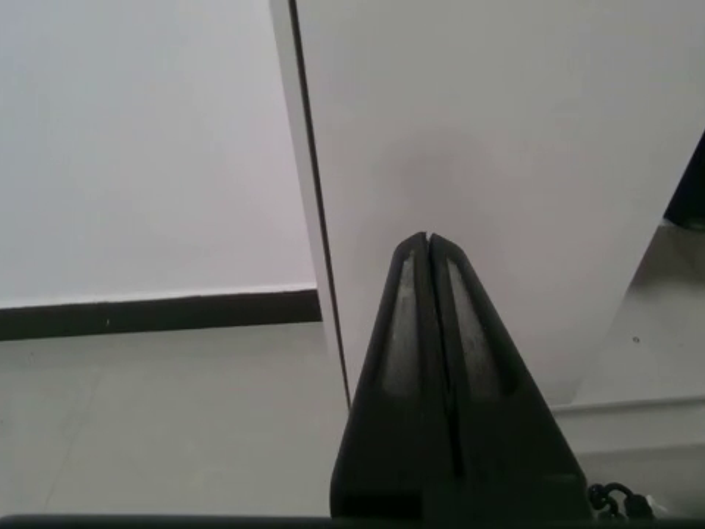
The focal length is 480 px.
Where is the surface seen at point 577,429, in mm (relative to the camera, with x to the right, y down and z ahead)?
(302, 221, 618)

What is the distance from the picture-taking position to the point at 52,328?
778 millimetres

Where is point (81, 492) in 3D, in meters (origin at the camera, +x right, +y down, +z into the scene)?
(-0.337, 0.286, 0.621)

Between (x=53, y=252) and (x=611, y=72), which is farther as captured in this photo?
(x=53, y=252)

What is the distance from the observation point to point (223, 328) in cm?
78.0

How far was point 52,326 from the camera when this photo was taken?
776mm

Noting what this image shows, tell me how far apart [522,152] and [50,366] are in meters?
0.765

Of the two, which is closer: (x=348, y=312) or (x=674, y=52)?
(x=674, y=52)

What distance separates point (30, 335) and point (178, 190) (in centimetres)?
39.0

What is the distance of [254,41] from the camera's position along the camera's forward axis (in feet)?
1.633

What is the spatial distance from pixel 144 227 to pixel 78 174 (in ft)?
0.320

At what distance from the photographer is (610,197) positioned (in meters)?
0.302

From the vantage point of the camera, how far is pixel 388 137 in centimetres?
26.4

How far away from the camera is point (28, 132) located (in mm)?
569

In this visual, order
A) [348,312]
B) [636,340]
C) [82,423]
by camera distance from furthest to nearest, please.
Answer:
[82,423] > [636,340] > [348,312]

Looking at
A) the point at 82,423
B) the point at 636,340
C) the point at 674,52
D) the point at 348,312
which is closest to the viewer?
the point at 674,52

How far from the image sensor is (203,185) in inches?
24.23

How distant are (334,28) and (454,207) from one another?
12.8 cm

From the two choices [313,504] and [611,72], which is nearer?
[611,72]

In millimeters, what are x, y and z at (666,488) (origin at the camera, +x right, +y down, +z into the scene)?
(393, 281, 567)

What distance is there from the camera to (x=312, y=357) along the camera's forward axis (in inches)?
28.72

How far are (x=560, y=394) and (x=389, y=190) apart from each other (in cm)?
32.1

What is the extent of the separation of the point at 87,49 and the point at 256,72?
0.167 metres
